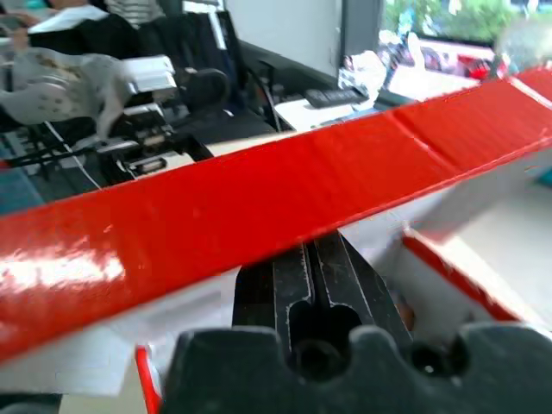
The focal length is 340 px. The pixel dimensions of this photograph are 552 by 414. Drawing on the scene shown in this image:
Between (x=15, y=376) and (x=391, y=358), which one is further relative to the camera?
(x=15, y=376)

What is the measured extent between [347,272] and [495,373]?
29 mm

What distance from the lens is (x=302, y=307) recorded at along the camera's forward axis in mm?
64

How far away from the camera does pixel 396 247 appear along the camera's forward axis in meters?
0.281

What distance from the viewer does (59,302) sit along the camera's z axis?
8.1 centimetres

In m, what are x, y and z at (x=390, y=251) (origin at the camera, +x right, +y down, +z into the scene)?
(0.097, 0.036, 0.277)

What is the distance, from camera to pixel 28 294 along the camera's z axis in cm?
8.2

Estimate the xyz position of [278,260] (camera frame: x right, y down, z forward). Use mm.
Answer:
(1, 11, 70)

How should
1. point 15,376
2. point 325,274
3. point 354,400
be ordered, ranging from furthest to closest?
point 15,376 > point 325,274 > point 354,400

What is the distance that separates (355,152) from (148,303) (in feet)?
0.194

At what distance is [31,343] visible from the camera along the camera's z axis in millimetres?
77

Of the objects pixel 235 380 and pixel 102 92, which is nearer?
pixel 235 380

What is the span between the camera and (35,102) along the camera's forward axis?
32.9 centimetres

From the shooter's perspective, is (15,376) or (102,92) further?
(102,92)

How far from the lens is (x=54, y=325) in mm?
79

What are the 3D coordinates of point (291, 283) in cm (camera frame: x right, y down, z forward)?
(0.4, 1.5, 6.6)

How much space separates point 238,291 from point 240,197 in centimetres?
2.0

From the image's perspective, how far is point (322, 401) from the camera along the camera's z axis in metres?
0.048

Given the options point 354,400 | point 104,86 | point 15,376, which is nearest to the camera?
point 354,400

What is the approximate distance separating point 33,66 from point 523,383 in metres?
0.412

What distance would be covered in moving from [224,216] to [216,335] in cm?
2.5

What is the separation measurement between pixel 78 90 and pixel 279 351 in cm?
36.5

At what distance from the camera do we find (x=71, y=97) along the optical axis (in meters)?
0.333
